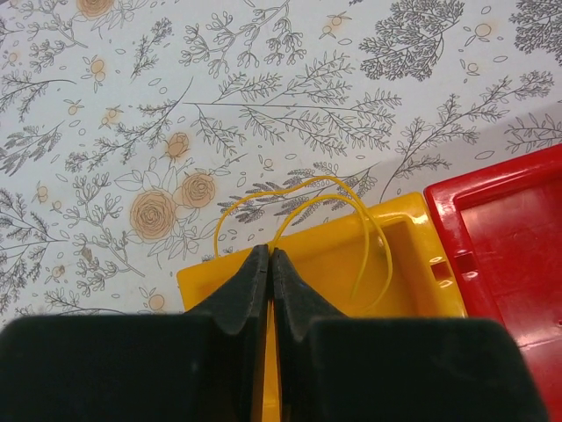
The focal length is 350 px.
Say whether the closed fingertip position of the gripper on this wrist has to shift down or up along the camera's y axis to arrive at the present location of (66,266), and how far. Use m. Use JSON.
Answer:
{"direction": "down", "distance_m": 0.024}

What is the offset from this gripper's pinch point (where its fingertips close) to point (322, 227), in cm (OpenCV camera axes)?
(2.3, -1.2, 0.4)

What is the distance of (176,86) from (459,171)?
0.214 metres

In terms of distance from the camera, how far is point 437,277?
0.462ft

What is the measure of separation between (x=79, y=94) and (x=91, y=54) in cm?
3.6

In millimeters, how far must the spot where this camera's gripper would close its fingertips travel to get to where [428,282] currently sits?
67

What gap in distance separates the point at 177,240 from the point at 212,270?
0.102 m

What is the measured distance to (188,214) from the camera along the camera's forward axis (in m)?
0.255

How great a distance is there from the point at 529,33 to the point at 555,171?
0.436ft

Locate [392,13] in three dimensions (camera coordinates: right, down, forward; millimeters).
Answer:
(82, -138, 235)

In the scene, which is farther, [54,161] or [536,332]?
[54,161]

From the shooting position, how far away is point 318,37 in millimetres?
246

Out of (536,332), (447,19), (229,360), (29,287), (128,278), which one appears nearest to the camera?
(229,360)

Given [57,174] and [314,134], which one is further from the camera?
[57,174]

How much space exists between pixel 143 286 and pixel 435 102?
0.794ft

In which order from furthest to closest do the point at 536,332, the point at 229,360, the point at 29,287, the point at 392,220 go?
the point at 29,287 > the point at 536,332 > the point at 392,220 > the point at 229,360

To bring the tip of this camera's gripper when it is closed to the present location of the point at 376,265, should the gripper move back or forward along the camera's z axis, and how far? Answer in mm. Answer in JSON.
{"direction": "forward", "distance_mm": 69}

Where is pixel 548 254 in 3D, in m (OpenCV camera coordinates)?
(0.160, 0.023, 0.198)

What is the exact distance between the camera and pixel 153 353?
3.1cm

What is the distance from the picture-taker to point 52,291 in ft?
0.906

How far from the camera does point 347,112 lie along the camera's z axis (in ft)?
0.773

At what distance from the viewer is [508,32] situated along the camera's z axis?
217 millimetres

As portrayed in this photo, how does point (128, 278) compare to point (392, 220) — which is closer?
point (392, 220)

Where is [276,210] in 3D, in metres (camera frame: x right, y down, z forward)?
(0.001, -0.002, 0.240)

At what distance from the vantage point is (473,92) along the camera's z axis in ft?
0.716

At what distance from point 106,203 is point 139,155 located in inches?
1.83

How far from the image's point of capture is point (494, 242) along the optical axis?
0.205m
